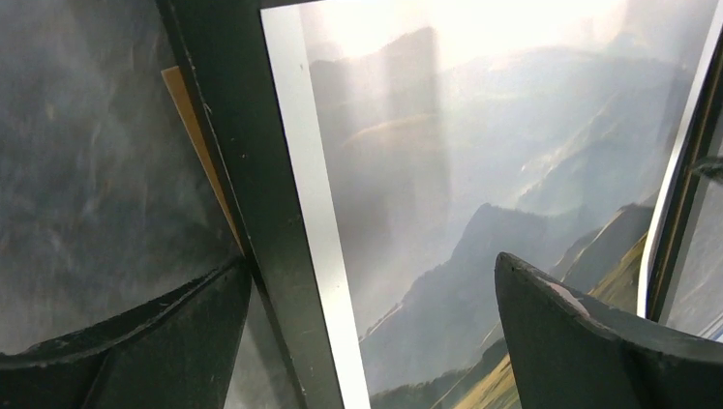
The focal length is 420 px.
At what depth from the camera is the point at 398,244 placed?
0.187 m

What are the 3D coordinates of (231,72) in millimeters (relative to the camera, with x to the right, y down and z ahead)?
(-37, -37, 120)

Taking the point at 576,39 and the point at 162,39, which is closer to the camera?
the point at 162,39

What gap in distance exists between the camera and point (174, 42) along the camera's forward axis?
11.3 cm

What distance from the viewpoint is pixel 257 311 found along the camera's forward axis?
0.165 metres

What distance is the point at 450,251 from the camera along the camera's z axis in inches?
8.25

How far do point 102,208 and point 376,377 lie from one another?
5.96 inches

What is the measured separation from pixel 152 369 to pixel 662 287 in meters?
0.417

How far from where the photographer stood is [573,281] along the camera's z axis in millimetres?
294

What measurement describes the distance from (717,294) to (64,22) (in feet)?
2.413

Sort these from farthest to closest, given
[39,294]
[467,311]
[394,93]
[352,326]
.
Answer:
1. [467,311]
2. [352,326]
3. [394,93]
4. [39,294]

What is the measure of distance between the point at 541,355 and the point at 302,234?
90mm

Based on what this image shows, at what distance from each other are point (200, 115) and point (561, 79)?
6.79 inches

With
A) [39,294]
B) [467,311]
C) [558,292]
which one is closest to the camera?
[558,292]

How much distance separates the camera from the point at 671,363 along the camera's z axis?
5.8cm

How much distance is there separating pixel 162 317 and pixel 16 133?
0.062m

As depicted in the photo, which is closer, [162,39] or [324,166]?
[162,39]

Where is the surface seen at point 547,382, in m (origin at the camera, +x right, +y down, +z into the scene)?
(0.046, 0.044, 0.101)

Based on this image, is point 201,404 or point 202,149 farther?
point 202,149

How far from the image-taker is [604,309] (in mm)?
91

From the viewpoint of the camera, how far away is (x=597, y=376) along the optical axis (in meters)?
0.077

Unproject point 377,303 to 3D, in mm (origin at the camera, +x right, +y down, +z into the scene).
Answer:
(8, 46, 195)

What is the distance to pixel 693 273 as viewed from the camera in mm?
449
